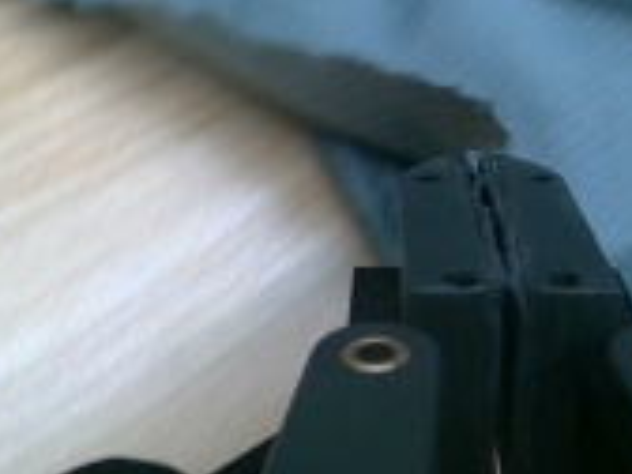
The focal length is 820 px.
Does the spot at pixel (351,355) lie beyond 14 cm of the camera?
no

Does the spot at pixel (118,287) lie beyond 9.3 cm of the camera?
yes

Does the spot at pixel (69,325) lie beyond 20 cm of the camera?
no

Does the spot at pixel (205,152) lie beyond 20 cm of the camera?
no

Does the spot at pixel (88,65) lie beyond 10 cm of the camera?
yes

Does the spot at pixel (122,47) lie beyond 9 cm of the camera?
yes

